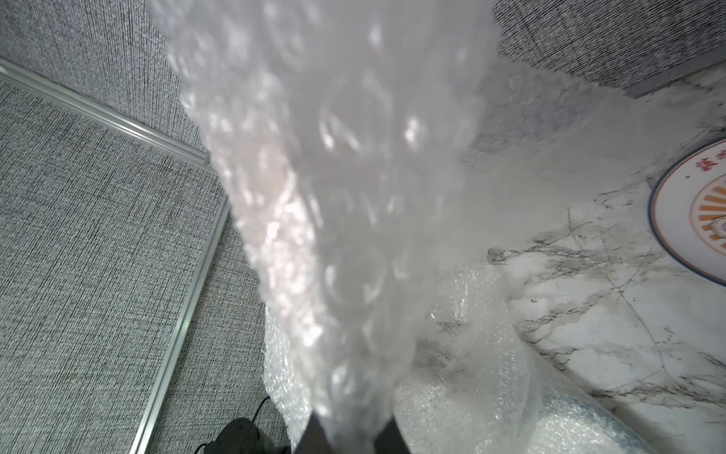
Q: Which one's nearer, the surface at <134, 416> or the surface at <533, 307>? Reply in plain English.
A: For the surface at <134, 416> versus the surface at <533, 307>, closer to the camera is the surface at <533, 307>.
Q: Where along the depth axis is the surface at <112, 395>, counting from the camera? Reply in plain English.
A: The depth of the surface at <112, 395> is 0.602 meters.
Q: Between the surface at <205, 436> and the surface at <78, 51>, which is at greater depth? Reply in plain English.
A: Ranking the surface at <205, 436> and the surface at <78, 51> by depth, the farther comes out as the surface at <205, 436>.
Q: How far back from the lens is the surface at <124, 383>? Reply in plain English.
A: In this image, the depth of the surface at <124, 383> is roughly 0.618 meters.
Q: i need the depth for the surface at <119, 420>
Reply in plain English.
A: The camera is separated from the surface at <119, 420> by 0.599 meters.
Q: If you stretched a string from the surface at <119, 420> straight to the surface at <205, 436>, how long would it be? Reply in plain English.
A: The segment joining the surface at <119, 420> and the surface at <205, 436> has a length of 0.206 meters.
